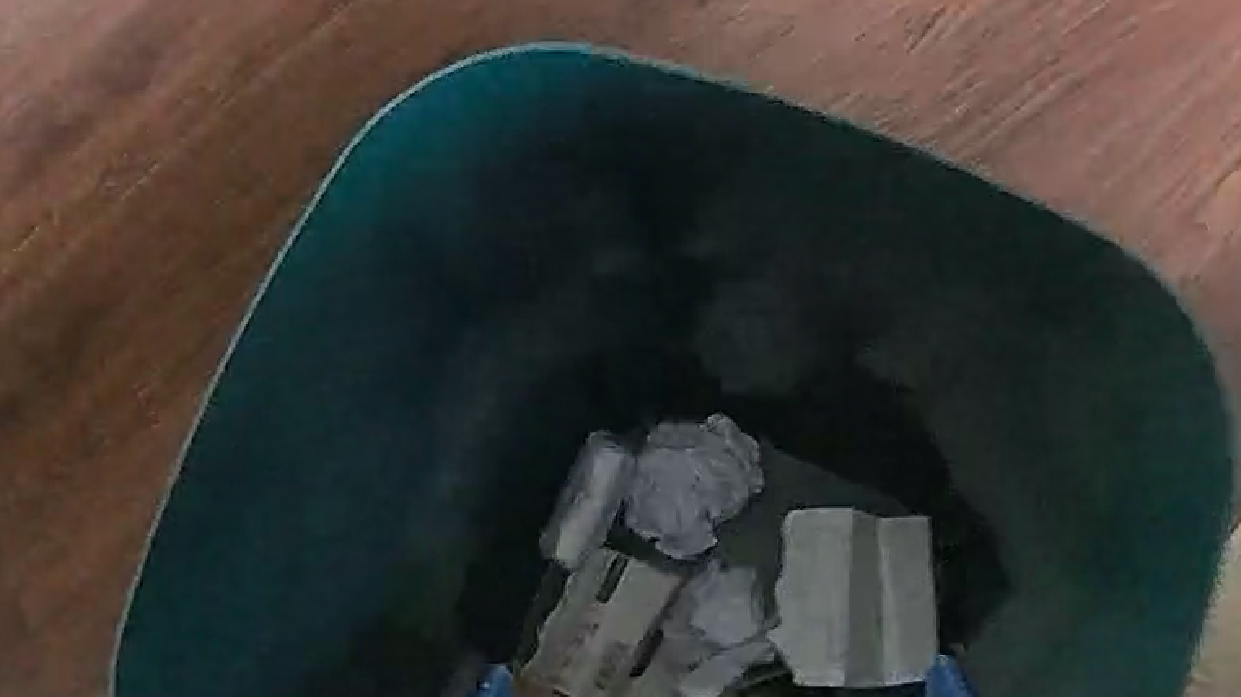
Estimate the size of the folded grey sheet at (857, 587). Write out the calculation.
Actual size ≈ 7.7 cm
Endpoints: (852, 688), (861, 509)
Size in the image = √((861 − 852)² + (688 − 509)²) = 179 px
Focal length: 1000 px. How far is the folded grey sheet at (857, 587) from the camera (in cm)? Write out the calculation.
Depth = focal length × actual size ÷ size in the image = 1000 × 7.7 ÷ 179 = 43.0 cm
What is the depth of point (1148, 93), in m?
0.527
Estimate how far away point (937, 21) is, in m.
0.547
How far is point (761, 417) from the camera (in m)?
0.445
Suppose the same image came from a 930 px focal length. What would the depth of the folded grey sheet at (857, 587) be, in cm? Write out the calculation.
Depth = focal length × actual size ÷ size in the image = 930 × 7.7 ÷ 179 = 40.0 cm
